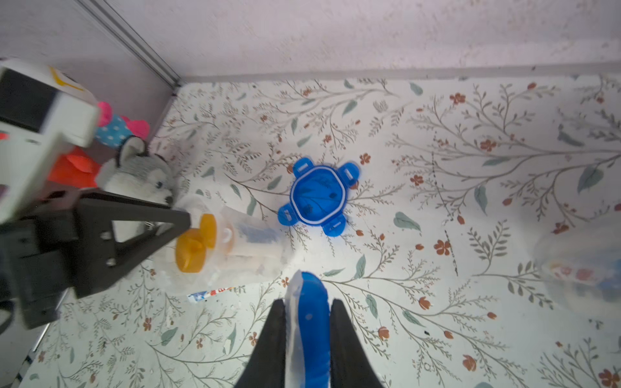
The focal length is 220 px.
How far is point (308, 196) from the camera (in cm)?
32.7
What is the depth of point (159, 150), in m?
0.502
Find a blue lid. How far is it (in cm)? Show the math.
Position in the image: (318, 197)
Opposite edges: (291, 186), (346, 201)
Span in the image = sqrt((346 - 291)^2 + (201 - 186)^2) = 57 px
Real span ≈ 8.6 cm
Distance = focal length * real span / span in the image = 220 * 8.6 / 57 = 33.2 cm
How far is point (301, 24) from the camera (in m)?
0.366
